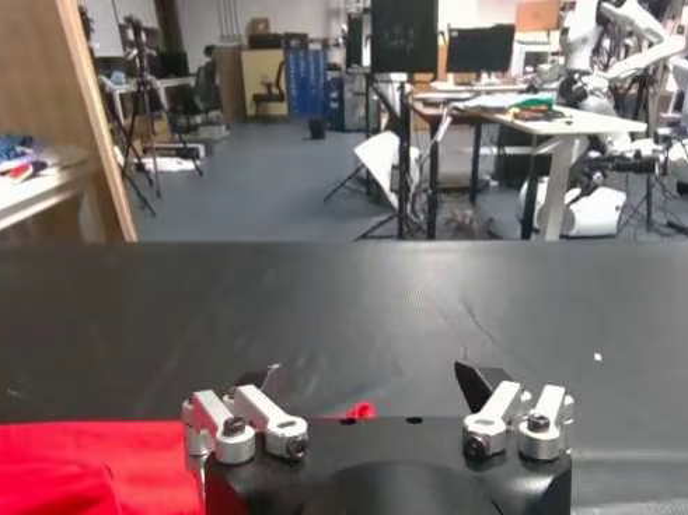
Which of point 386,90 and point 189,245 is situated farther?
point 386,90

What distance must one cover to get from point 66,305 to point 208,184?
3809 mm

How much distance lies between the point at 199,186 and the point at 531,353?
156.02 inches

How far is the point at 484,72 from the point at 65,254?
373.0 cm

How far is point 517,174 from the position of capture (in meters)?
3.784

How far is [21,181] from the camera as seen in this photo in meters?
0.986

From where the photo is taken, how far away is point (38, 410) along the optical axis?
33.7cm

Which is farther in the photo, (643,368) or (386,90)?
(386,90)

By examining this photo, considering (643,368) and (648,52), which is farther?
(648,52)

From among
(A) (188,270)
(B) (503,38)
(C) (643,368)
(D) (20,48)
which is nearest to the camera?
(C) (643,368)

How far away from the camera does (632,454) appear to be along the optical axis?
28.3 centimetres

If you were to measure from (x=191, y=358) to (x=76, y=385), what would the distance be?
0.088 meters

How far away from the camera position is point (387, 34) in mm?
2062

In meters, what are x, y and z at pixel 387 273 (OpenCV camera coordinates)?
(0.049, 0.018, 0.520)

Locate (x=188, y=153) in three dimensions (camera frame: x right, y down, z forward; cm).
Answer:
(-165.8, -111.1, 494.5)

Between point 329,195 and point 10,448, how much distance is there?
3293 mm

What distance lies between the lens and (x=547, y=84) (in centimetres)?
272.3

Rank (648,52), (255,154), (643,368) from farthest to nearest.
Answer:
(255,154) → (648,52) → (643,368)

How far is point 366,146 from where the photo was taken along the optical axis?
3264 millimetres

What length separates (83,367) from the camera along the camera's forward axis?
0.383m

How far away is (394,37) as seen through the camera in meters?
2.042

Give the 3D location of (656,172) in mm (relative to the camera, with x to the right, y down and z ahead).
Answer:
(881, -239, 1284)

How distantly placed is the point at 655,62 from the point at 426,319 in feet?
8.123
